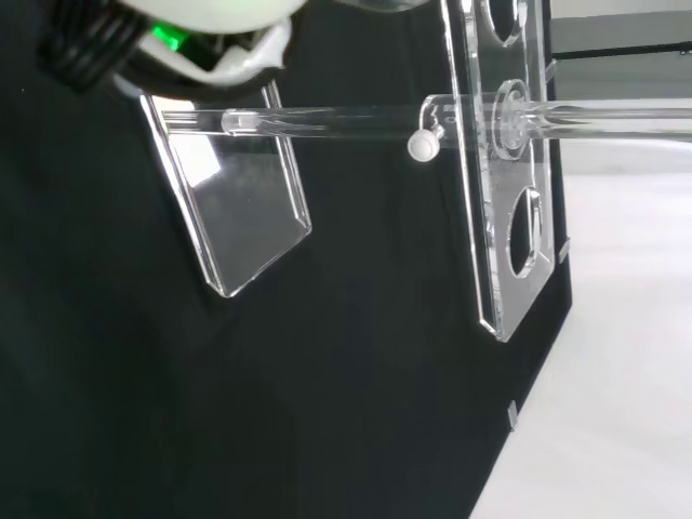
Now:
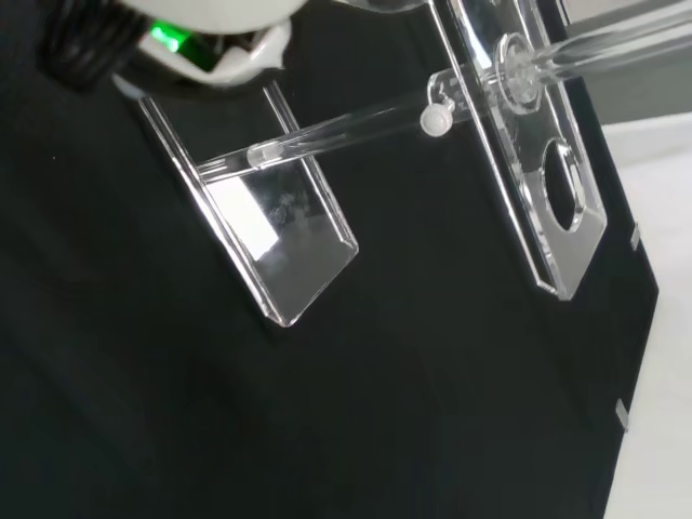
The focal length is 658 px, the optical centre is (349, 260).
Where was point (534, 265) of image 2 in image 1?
[481, 301]
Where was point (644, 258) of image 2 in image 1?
[567, 272]
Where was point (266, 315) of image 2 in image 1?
[208, 281]
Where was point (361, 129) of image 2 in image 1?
[345, 126]
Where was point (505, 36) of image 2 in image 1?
[509, 81]
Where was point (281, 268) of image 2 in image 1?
[231, 231]
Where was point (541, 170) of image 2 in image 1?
[510, 215]
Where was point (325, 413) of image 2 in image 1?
[245, 383]
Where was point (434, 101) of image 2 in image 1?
[424, 124]
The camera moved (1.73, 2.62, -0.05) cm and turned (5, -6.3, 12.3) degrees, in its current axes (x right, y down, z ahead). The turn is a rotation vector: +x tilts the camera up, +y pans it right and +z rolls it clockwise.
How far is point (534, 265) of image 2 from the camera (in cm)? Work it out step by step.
Same point in image 1: (481, 301)
Lens distortion: small
Without the rotation = (481, 301) rotated by (-5, 6.3, -12.3) degrees = (571, 323)
Shift in y = 323 - 265 = 58 px
Pixels from centre = 323 - 260 = 63 px
Depth = (focal length × move down - pixels from centre × move ahead) / shift = (658 × 2.62 - 63 × (-0.05)) / 58 = (1723.96 - (-3.15)) / 58 = 1727.11 / 58 = 29.8 cm
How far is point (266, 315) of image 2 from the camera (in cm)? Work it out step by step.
Same point in image 1: (208, 281)
Lens distortion: small
Without the rotation = (208, 281) rotated by (-5, 6.3, -12.3) degrees = (295, 359)
Shift in y = 359 - 315 = 44 px
Pixels from centre = 359 - 260 = 99 px
Depth = (focal length × move down - pixels from centre × move ahead) / shift = (658 × 2.62 - 99 × (-0.05)) / 44 = (1723.96 - (-4.95)) / 44 = 1728.91 / 44 = 39.3 cm
